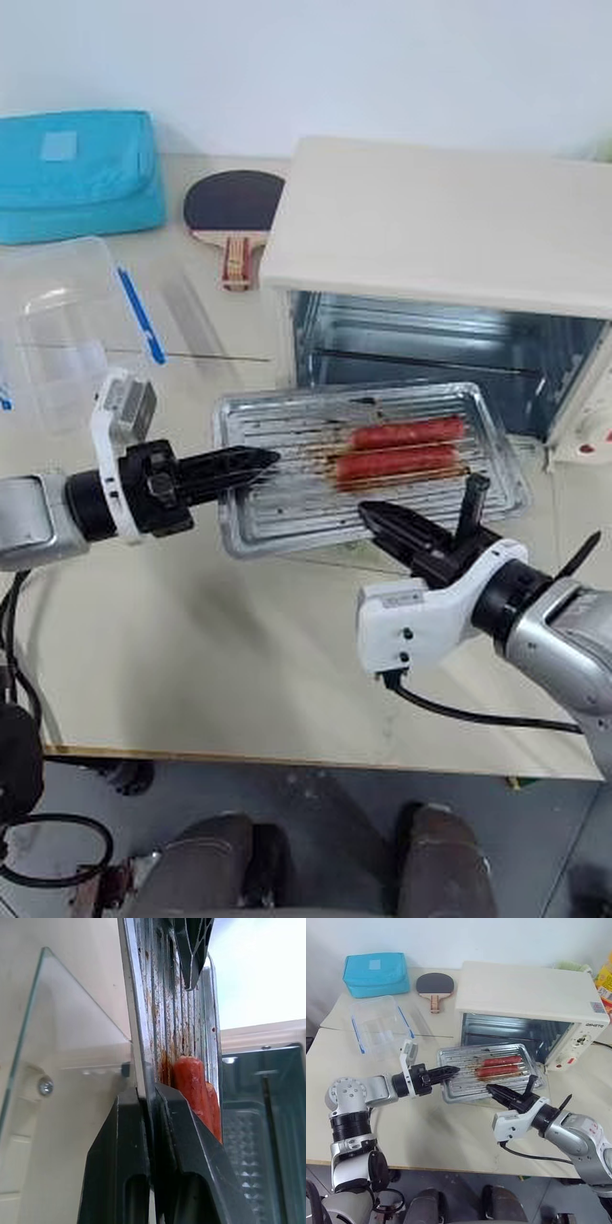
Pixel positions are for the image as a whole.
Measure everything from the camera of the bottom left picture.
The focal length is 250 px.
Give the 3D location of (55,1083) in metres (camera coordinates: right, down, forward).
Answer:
(-0.073, 0.010, 0.182)

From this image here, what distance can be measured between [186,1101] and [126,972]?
40 mm

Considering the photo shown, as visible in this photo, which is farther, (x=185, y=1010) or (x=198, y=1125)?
(x=185, y=1010)

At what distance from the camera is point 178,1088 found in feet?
0.38

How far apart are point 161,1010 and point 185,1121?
0.07 m

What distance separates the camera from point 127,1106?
0.07m

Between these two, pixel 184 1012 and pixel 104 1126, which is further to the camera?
pixel 184 1012

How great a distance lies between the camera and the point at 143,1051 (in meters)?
0.07

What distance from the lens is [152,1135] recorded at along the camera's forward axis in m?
0.07

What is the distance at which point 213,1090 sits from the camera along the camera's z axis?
5.31 inches

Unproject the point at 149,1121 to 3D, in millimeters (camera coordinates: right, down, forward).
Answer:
(-1, 14, 71)

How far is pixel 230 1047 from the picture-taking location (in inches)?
9.75

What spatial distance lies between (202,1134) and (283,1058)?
206 millimetres

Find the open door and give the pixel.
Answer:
[57,1103]

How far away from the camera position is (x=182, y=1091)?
115 millimetres

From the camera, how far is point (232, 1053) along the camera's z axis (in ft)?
0.82

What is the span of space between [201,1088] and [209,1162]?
0.06 meters

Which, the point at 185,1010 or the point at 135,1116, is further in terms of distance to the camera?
the point at 185,1010
